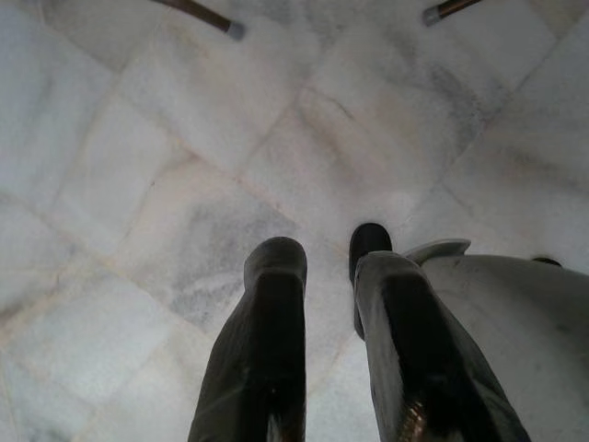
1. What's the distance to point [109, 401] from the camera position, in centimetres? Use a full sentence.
Relative to the camera, point [109, 401] sits at a depth of 67.5 cm.
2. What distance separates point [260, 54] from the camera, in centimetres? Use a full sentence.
Relative to the camera, point [260, 54] sits at a depth of 64.0 cm.
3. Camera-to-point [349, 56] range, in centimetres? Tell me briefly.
Point [349, 56] is at a depth of 63.1 cm.
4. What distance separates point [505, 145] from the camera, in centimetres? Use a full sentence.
The distance from the camera to point [505, 145] comes out to 61.6 cm.
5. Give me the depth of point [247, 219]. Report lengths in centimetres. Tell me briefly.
Judging by eye, point [247, 219] is 64.9 cm from the camera.
